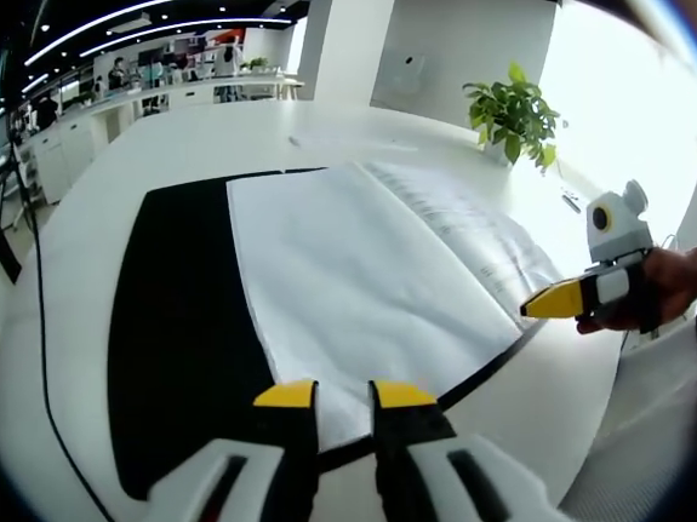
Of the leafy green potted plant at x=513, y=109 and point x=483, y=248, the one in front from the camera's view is point x=483, y=248.
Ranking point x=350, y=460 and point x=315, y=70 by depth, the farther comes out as point x=315, y=70.
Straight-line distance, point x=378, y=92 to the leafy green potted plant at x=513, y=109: 122.0 inches.
